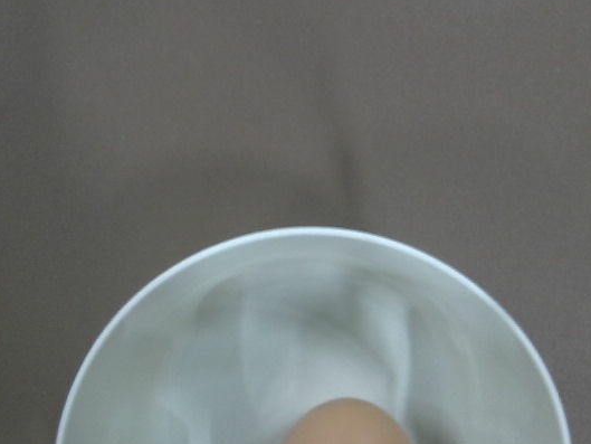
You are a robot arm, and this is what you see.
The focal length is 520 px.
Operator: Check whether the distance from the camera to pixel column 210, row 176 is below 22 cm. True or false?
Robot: True.
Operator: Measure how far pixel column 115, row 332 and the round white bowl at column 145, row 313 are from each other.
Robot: 1.0 cm.
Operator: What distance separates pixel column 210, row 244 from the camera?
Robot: 16.4 cm.
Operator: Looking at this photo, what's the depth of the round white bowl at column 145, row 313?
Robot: 15.2 cm.
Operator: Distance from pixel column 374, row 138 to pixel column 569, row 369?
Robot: 9.6 cm.
